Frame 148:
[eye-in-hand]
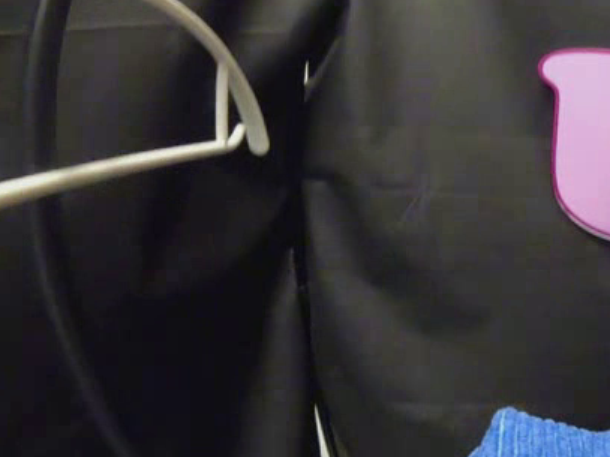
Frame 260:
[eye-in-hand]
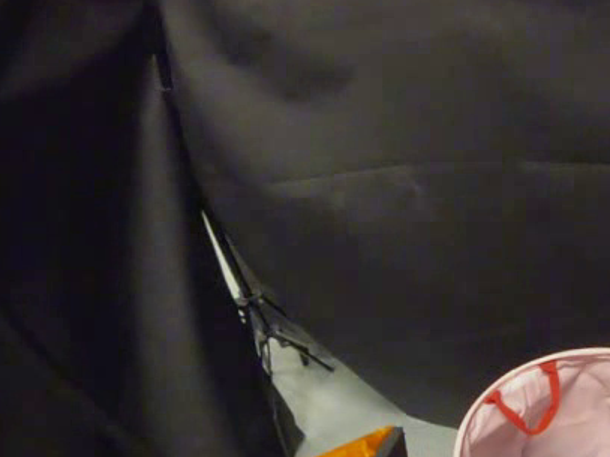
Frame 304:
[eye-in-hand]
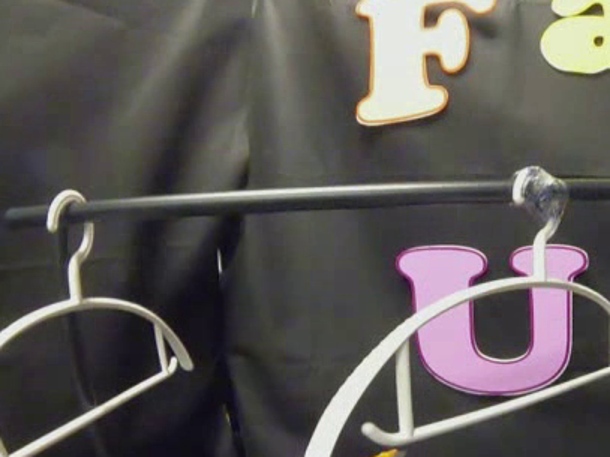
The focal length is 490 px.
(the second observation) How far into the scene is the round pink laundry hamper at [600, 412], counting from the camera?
Looks like 59.7 cm.

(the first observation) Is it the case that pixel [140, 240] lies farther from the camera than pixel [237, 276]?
no

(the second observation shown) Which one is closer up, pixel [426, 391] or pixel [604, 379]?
pixel [604, 379]

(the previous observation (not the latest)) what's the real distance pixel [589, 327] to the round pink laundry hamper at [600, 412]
They're about 20.9 cm apart.

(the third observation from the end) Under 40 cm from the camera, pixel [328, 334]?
no

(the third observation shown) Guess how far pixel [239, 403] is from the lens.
Close to 84.4 cm.

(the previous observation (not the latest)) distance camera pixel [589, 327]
Roughly 74.5 cm from the viewpoint.

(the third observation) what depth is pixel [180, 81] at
About 78.8 cm.

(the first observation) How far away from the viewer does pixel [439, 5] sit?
Somewhere near 58.0 cm.

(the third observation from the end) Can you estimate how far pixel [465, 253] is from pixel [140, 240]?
Approximately 41.5 cm.

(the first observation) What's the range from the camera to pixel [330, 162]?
It's roughly 65.9 cm from the lens.

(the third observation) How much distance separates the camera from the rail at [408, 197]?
The camera is 32.0 cm from the rail at [408, 197].

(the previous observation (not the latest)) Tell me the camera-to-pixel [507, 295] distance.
Approximately 74.7 cm.

